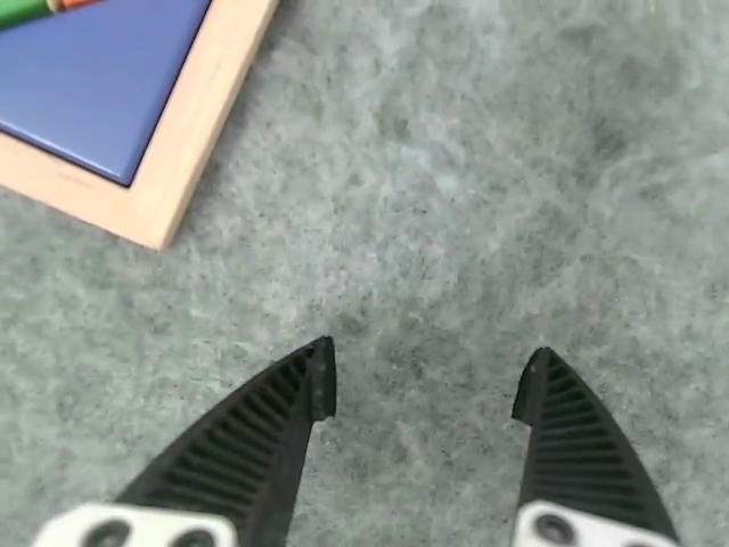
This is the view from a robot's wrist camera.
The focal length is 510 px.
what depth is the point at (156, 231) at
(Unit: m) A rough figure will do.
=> 0.11
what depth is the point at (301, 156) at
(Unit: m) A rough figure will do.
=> 0.12
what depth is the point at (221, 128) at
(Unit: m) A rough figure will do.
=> 0.12
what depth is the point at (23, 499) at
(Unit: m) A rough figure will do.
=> 0.12
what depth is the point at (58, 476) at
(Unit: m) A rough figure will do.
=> 0.12
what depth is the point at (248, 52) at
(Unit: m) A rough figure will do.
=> 0.11
